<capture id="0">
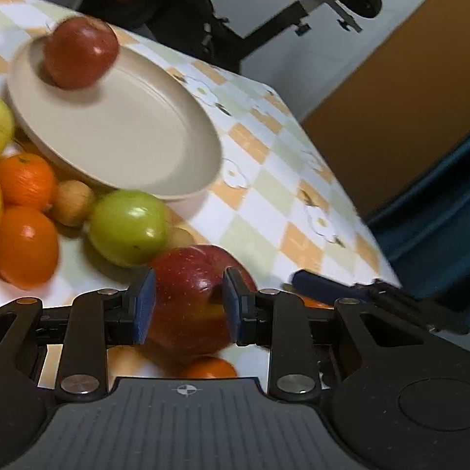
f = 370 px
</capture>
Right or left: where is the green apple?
left
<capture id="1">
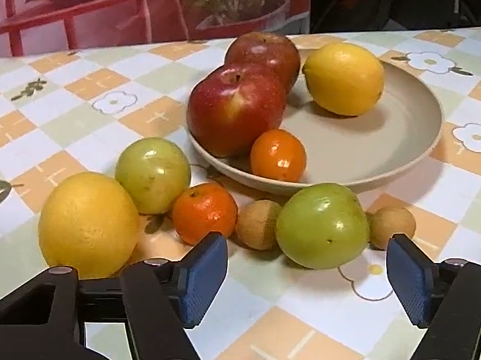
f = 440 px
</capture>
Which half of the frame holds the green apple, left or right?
right
